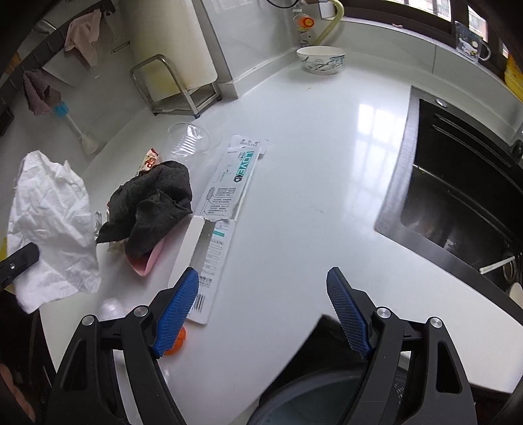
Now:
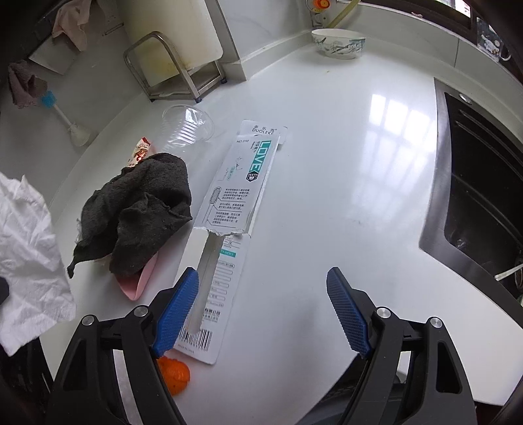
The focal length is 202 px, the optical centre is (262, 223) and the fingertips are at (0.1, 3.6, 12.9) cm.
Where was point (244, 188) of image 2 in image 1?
[232, 187]
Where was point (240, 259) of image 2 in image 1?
[227, 238]
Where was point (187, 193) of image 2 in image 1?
[189, 192]
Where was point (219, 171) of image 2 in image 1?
[213, 176]
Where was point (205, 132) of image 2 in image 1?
[203, 145]
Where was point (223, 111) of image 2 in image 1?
[217, 126]
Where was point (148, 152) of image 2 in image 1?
[156, 160]
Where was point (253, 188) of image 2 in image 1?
[239, 187]
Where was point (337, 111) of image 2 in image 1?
[313, 124]
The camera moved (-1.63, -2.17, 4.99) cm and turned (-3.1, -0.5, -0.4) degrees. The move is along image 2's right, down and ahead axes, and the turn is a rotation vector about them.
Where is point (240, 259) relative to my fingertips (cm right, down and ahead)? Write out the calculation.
In image 1: (227, 238)
Lens distortion: small
Without the rotation = (227, 238) rotated by (3.1, 0.5, 0.4) degrees = (229, 227)
Shift in y = 227 − 259 = -32 px
Pixels from centre = 227 − 223 = 4 px
Depth = (focal length × move down − pixels from centre × move ahead) ÷ shift = (202 × (-2.17) − 4 × 4.99) ÷ (-32) = (-438.34 − 19.96) ÷ (-32) = -458.3 ÷ (-32) = 14.3 cm
Right of the camera = (x − centre x) × depth ÷ focal length = (240 − 262) × 14.3 ÷ 202 = -1.6 cm
Down from the camera = (y − centre y) × depth ÷ focal length = (259 − 223) × 14.3 ÷ 202 = 2.5 cm
Offset = (right, down, depth) − fingertips = (-1.6, 2.5, 14.3) − (0.1, 3.6, 12.9) = (-1.7, -1.1, 1.4) cm
Would the fingertips close on that exact spot? no
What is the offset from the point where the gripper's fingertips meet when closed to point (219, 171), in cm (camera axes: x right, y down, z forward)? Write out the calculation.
In image 1: (213, 176)
Lens distortion: small
Without the rotation = (213, 176) rotated by (3.1, 0.5, 0.4) degrees = (215, 164)
Shift in y = 164 − 171 = -7 px, too small to triangulate
Depth by eye ≈ 18.3 cm
Right of the camera ≈ -4.1 cm
Down from the camera ≈ -4.8 cm
Offset = (right, down, depth) − fingertips = (-4.1, -4.8, 18.3) − (0.1, 3.6, 12.9) = (-4.2, -8.4, 5.4) cm
Would the fingertips close on that exact spot? no
